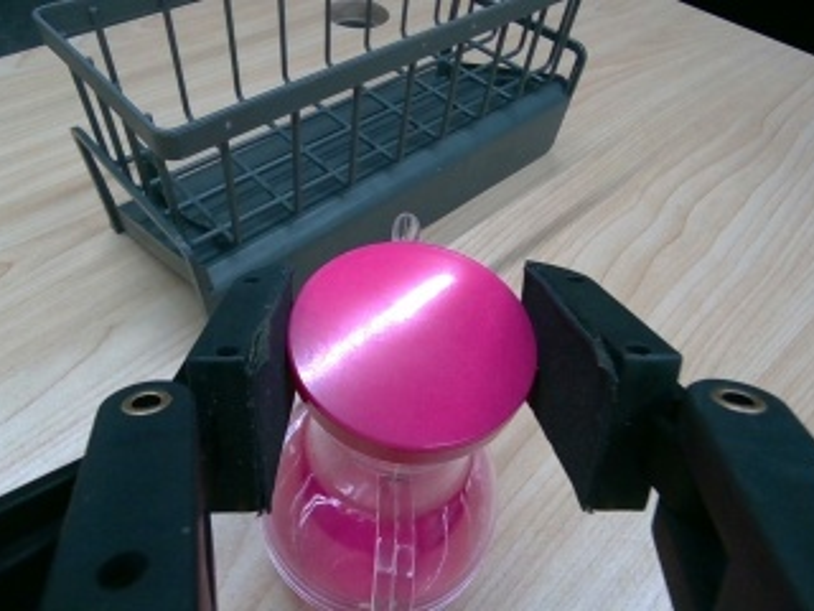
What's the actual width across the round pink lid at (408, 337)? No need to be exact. About 0.04 metres.
